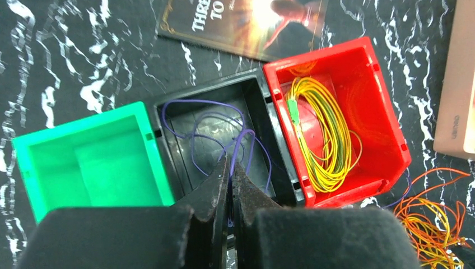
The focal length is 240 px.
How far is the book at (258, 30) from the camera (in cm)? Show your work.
Actual size ≈ 21.3 cm
Edge pixels: (158, 30), (321, 30)
Size in the image = 321 - 158 = 163 px
Depth = focal length · actual size / size in the image = 240 · 21.3 / 163 = 31.4 cm
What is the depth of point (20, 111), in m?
0.292
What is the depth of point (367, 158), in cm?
29.9
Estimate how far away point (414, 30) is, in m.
0.344
